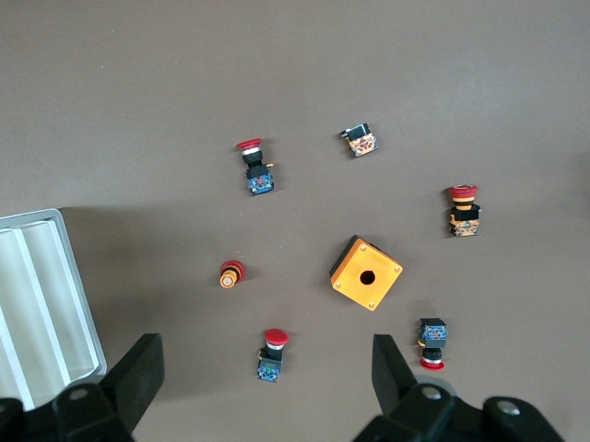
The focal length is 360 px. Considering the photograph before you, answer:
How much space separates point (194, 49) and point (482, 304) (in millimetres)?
592

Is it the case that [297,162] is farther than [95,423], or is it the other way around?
[297,162]

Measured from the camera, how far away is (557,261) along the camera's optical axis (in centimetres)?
56.6

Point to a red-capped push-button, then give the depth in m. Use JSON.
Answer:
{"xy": [271, 354], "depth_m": 0.562}

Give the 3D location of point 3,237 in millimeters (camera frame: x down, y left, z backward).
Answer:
(15, 374, -450)

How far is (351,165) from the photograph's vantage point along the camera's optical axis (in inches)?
21.15

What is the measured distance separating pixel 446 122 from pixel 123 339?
0.614m

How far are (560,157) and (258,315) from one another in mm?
527

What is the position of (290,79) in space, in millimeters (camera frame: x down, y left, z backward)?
(-210, 10, -515)

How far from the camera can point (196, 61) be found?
509mm

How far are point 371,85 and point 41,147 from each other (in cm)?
49.8

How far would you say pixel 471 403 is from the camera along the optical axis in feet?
1.996

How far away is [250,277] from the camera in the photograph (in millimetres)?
567

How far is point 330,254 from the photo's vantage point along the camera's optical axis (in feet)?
1.840

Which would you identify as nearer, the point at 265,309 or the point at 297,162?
the point at 297,162

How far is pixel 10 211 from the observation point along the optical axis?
0.545 m

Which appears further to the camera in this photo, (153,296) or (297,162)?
(153,296)

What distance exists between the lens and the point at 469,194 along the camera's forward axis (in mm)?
518
